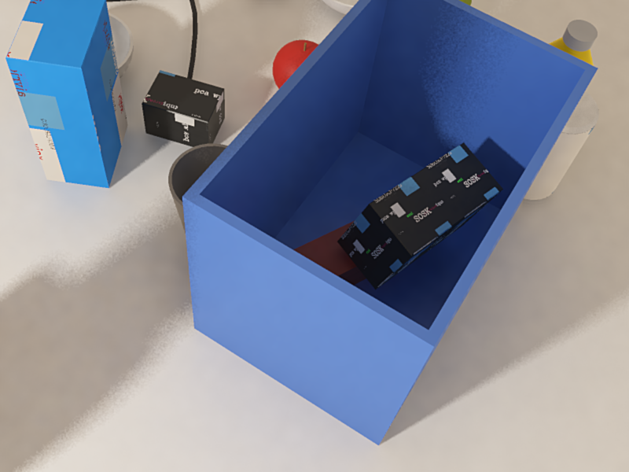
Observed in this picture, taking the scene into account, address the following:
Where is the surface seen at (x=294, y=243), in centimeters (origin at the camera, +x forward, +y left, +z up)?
(78.7, 2.0, -0.7)

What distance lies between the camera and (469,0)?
0.937 m

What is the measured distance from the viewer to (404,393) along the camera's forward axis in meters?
0.582

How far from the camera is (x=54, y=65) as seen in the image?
0.654m

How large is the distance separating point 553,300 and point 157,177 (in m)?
0.423

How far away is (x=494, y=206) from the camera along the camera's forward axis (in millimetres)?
834

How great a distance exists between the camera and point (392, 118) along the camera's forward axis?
82.1 centimetres

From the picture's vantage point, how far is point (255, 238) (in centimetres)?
53.3

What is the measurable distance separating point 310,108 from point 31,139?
334 millimetres

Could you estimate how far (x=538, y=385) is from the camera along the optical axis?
2.412 feet

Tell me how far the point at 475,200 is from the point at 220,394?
0.941 ft

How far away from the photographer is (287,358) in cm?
65.9

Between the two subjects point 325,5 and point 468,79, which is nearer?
point 468,79

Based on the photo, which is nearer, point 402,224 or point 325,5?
point 402,224

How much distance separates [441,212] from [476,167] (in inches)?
2.71

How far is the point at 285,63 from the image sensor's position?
2.770ft

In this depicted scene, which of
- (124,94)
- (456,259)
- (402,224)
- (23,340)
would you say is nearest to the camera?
(402,224)

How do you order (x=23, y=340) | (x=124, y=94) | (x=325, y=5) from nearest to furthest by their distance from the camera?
1. (x=23, y=340)
2. (x=124, y=94)
3. (x=325, y=5)

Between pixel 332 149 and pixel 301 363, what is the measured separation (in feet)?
0.835

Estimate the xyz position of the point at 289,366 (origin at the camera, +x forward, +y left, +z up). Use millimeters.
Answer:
(670, 21, -112)

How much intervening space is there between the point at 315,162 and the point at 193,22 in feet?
0.911

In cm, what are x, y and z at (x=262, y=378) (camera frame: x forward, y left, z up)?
(71.3, 4.8, -13.0)
